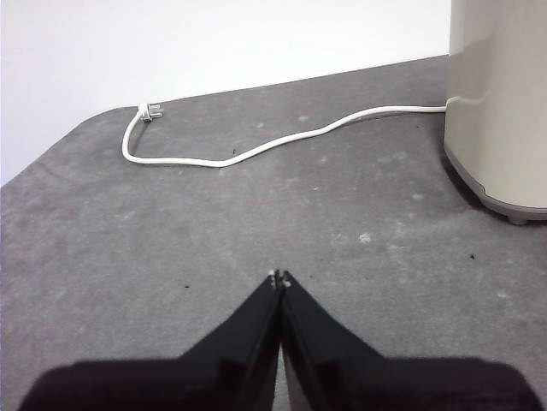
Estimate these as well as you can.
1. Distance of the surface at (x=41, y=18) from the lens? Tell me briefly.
The surface at (x=41, y=18) sits 67.4 cm from the camera.
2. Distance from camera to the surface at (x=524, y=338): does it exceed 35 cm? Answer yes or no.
No
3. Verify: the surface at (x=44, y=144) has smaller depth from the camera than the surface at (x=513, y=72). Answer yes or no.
No
